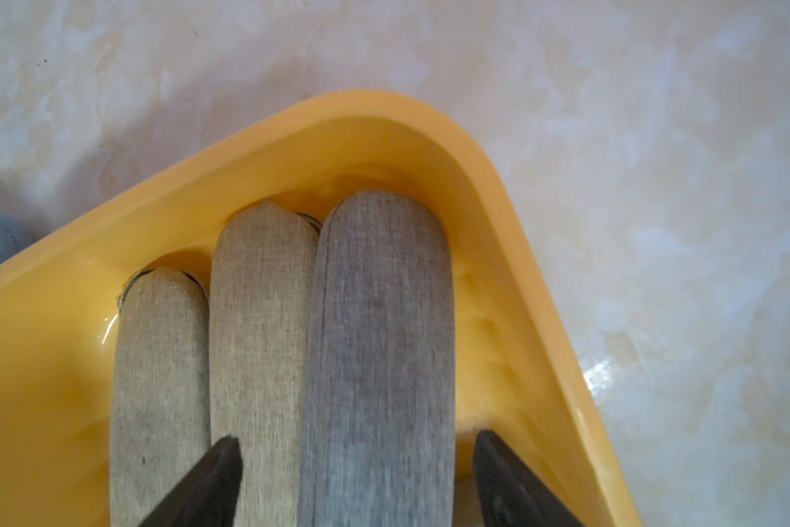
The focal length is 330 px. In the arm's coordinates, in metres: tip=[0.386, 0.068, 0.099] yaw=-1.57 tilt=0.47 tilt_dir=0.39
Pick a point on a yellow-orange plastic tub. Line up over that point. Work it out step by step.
Yellow-orange plastic tub: pixel (23, 340)
Spot straight below the gripper: (373, 420)
Gap right in the image ≈ -0.180 m
Gap up in the image ≈ 0.013 m
Image right, in the arm's axes = (cos(yaw), sin(yaw)) = (cos(-1.57), sin(-1.57)) = (0.001, -1.000)
Image up, in the arm's axes = (-sin(yaw), cos(yaw)) = (1.000, 0.001)
Move = gap right × image right + gap up × image up = -0.180 × (0.001, -1.000) + 0.013 × (1.000, 0.001) = (0.013, 0.180) m
New position = tip + move = (0.386, 0.068) + (0.013, 0.180) = (0.399, 0.248) m
Length of the move = √(0.013² + 0.180²) = 0.180 m
Lined up before the move (within 0.02 m)? 0.180 ≥ 0.02, so no
